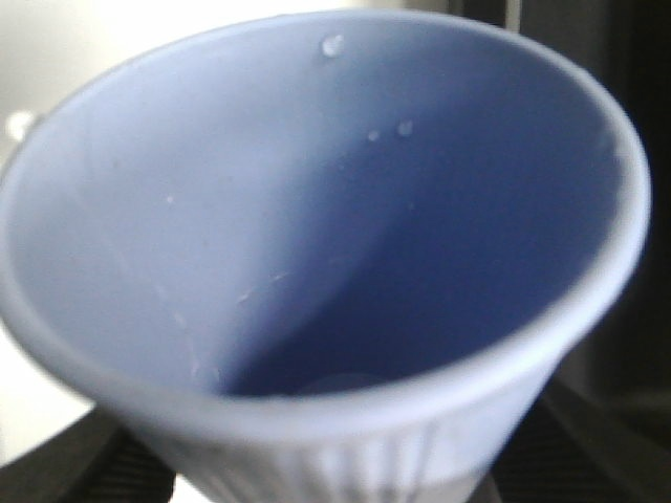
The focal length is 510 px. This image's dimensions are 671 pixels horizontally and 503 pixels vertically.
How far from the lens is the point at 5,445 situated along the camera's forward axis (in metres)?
0.367

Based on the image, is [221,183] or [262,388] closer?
[221,183]

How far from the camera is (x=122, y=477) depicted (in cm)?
8.1

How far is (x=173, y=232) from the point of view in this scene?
0.352ft

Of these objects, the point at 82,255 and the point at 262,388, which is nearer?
the point at 82,255

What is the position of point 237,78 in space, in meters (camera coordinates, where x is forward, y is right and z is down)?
(0.103, -0.020, -0.032)

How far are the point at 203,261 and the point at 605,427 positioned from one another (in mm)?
84

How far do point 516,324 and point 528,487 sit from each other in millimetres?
29

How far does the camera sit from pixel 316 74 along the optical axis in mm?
106

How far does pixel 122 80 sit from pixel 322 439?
0.239ft

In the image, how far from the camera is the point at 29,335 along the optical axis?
57 mm

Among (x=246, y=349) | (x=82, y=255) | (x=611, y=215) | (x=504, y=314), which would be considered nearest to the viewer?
(x=611, y=215)

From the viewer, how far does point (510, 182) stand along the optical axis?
0.317 feet

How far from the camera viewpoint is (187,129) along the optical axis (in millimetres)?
102

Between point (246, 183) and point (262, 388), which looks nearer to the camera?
point (246, 183)

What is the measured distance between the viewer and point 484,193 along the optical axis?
10.4 cm

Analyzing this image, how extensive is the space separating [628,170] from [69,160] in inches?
3.28

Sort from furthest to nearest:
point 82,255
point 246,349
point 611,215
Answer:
point 246,349, point 82,255, point 611,215

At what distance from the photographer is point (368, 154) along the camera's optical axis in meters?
0.117

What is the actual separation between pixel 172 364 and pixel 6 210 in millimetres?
50

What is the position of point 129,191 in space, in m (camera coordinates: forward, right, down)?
(0.096, -0.039, -0.009)

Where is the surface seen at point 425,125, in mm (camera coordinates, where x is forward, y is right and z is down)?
(108, 18, -24)

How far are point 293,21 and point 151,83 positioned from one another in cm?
2.9
